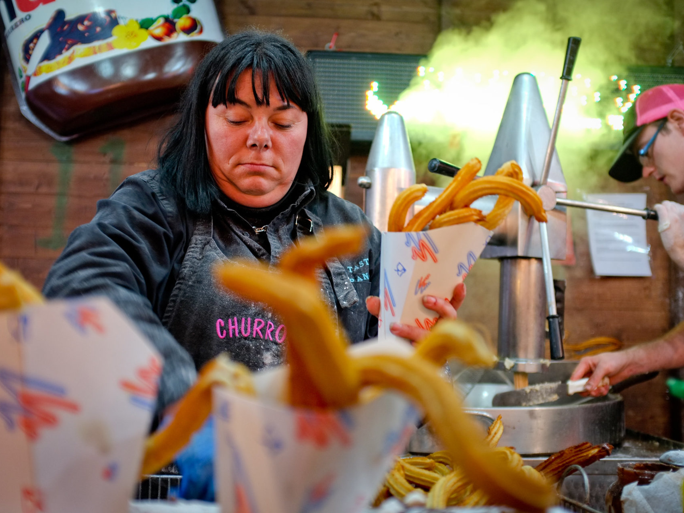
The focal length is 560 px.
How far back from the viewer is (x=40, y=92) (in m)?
2.55

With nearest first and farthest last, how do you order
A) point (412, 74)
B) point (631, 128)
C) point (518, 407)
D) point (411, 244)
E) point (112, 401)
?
point (112, 401)
point (411, 244)
point (518, 407)
point (631, 128)
point (412, 74)

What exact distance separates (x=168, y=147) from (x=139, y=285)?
43 cm

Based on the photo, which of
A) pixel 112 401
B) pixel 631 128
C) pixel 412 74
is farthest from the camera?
pixel 412 74

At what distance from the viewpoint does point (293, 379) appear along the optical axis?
41 cm

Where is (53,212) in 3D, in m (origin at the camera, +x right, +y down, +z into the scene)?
(-1.47, -0.22, 2.80)

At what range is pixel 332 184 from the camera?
256cm

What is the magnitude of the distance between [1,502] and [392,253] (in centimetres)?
76

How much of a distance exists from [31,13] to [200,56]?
775 millimetres

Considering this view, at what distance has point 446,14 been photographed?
290cm

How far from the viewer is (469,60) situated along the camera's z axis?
282 cm

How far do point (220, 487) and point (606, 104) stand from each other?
2.89 m

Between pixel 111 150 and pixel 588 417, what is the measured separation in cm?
246

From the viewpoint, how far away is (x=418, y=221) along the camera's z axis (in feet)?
3.43

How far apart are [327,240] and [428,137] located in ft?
8.22

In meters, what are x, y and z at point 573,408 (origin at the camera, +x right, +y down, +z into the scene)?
(0.64, 0.42, 1.56)

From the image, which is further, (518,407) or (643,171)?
(643,171)

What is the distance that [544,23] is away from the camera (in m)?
2.88

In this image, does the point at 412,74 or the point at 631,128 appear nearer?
the point at 631,128

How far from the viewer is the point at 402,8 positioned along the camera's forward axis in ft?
9.71

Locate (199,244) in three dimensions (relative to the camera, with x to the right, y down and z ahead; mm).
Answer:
(-299, -26, 1160)

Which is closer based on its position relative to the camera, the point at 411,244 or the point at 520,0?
the point at 411,244

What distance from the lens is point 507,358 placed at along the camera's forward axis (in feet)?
5.48
